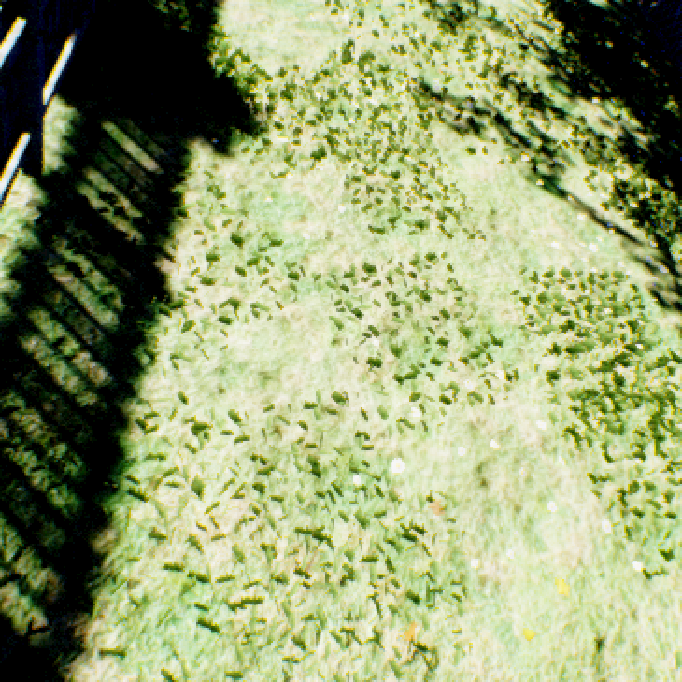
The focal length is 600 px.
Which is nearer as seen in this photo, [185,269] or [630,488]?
[185,269]

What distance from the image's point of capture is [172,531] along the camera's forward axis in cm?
324

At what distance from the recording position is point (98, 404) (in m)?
3.55

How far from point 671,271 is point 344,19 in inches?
196

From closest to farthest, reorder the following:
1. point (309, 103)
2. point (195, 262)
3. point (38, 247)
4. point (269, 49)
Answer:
1. point (38, 247)
2. point (195, 262)
3. point (309, 103)
4. point (269, 49)

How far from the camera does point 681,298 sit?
259 inches

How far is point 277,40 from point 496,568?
5705 millimetres

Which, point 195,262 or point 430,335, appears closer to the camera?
point 195,262

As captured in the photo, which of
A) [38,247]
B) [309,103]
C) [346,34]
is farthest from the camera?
[346,34]

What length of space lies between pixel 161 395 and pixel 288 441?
0.84 m

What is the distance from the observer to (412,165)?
6.06 metres

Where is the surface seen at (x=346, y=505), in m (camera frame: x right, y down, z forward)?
(0.04, 1.02, 3.77)

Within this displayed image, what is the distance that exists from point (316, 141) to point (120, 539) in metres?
4.01

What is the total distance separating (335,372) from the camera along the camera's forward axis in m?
4.29

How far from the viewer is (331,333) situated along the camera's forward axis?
4480 millimetres

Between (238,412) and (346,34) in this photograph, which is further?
(346,34)

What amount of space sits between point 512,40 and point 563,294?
5.19 meters

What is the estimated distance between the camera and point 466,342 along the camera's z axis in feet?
16.2

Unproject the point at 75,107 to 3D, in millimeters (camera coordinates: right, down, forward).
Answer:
(-2139, -1894, 4814)

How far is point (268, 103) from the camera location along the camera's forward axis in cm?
578

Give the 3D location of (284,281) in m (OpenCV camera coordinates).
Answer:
(-0.43, -0.47, 4.60)

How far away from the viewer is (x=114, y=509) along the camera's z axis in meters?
3.28

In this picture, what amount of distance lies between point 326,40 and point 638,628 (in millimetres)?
6518
